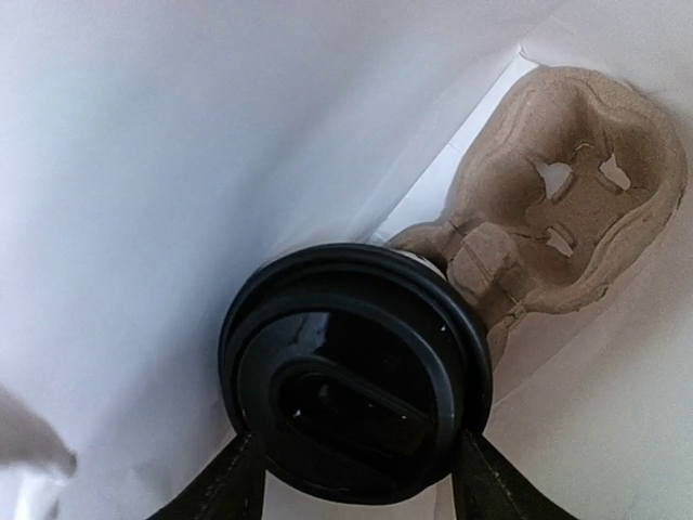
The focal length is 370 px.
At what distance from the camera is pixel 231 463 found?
0.247 feet

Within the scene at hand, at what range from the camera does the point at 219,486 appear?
2.58 inches
